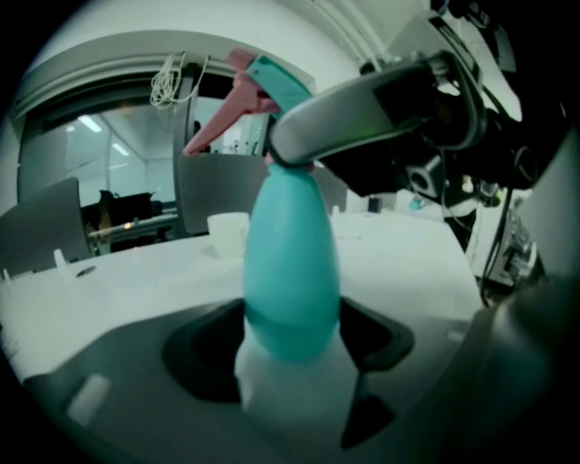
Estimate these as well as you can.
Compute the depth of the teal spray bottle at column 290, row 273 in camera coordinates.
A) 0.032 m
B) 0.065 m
B) 0.065 m
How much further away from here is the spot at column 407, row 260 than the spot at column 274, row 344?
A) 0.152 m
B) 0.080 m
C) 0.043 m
A) 0.152 m
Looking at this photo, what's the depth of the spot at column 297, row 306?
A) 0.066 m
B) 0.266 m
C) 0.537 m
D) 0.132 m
A) 0.066 m
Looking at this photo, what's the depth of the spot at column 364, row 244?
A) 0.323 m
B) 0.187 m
A) 0.323 m
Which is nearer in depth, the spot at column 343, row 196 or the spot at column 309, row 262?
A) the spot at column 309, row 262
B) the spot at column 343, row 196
A) the spot at column 309, row 262
